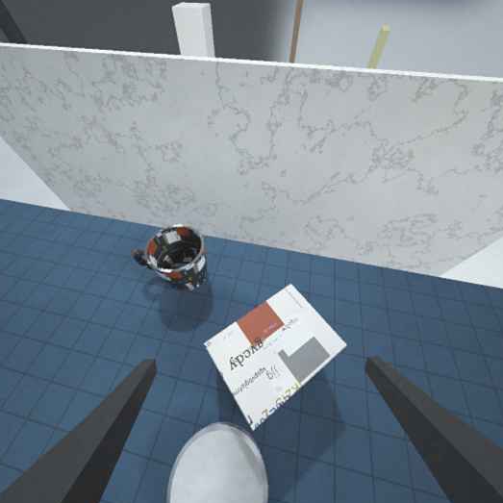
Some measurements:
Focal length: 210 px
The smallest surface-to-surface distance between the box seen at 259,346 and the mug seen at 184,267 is 9.2 cm.
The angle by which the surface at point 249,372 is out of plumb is 90°.
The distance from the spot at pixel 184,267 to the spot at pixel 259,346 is 12.7 cm.
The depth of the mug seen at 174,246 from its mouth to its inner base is 6.6 cm.
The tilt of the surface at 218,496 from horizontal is 0°.
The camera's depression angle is 54°.
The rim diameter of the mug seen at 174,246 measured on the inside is 6.9 cm.
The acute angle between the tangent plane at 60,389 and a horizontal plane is 0°.
